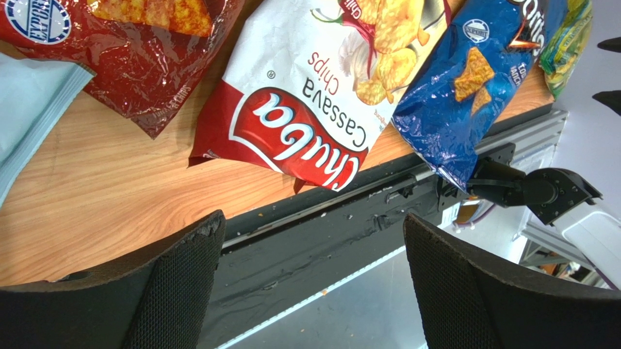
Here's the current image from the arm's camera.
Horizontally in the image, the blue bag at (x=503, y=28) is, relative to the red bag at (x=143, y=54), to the right.
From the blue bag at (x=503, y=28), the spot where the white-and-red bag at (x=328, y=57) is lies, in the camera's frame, 20 centimeters to the left, 8 centimeters down and 12 centimeters back.
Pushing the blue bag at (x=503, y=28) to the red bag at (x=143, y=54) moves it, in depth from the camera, closer
